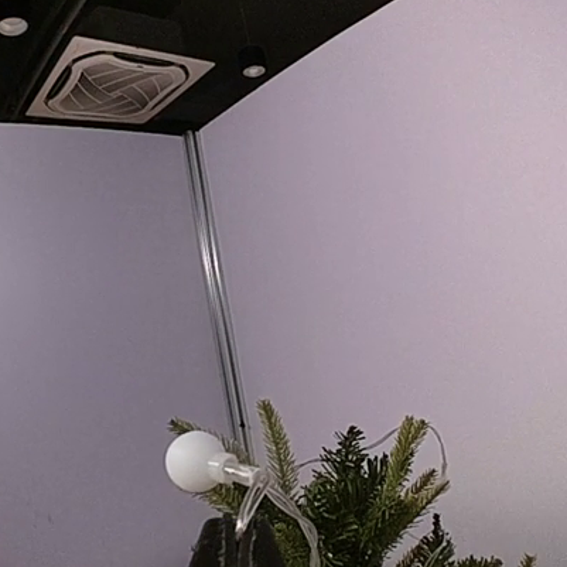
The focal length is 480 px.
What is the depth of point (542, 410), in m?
0.54
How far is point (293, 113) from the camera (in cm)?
83.0
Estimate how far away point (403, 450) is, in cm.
29.5
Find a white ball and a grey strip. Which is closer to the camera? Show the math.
White ball: pixel (193, 448), depth ≈ 11.0 cm
Grey strip: pixel (208, 246), depth ≈ 104.3 cm
Comparison: 11.0 < 104.3
Closer: white ball
